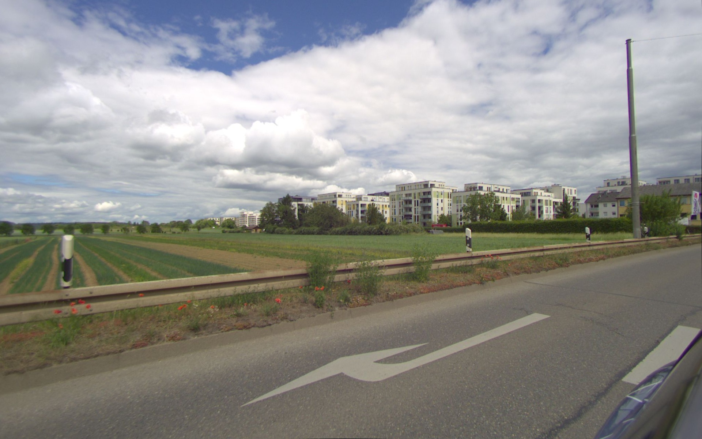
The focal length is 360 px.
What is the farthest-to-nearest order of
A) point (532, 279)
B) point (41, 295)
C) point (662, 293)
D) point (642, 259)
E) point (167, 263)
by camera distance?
point (167, 263) > point (41, 295) > point (642, 259) > point (532, 279) > point (662, 293)

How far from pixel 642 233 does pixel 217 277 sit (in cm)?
2204

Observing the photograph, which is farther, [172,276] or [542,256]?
[172,276]

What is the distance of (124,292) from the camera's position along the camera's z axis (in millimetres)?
14885

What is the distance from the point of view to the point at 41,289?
51.2 feet

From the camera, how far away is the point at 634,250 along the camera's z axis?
49.6 feet

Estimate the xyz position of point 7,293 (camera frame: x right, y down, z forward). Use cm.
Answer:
(-1327, 296, 1420)

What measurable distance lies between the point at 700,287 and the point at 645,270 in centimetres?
282

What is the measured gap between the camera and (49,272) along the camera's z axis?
75.2 feet

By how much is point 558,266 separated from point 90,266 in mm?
28606

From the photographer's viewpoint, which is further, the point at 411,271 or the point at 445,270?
the point at 445,270

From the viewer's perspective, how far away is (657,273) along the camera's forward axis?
33.1 ft

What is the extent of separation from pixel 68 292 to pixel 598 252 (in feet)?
64.6

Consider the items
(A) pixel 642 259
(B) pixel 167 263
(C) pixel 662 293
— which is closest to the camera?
(C) pixel 662 293

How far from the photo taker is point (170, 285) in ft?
54.8

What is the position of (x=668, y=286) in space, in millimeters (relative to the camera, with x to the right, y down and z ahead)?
(7136, 1528, 8048)

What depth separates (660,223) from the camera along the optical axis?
2084 centimetres

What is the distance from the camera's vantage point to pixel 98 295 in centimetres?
1494

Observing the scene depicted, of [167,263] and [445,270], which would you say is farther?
[167,263]

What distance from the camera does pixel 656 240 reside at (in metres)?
19.1

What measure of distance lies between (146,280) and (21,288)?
456 centimetres

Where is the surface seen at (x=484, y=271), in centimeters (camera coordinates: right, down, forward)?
(320, 126, 842)

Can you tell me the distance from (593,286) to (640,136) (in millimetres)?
14891
